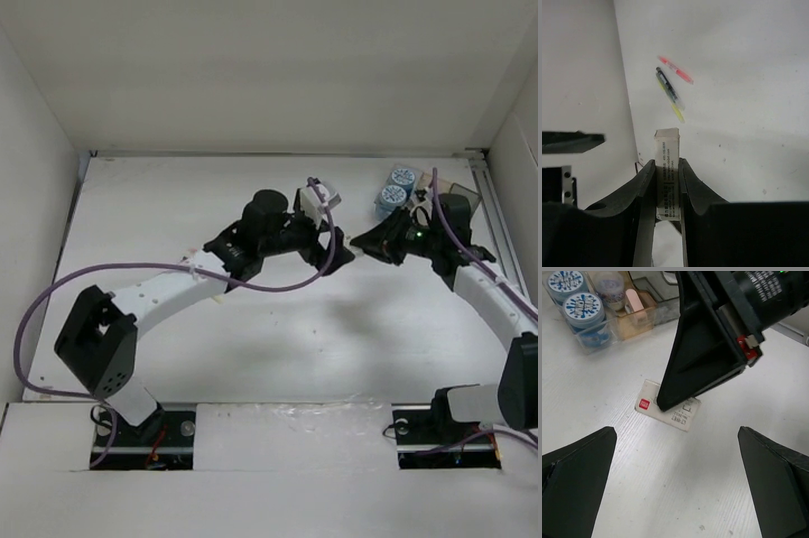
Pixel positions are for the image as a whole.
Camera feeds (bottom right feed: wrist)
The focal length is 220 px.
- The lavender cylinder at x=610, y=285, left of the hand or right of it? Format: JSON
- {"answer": "left"}
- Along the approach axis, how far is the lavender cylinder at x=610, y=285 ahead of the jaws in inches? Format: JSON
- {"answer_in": 14.5}
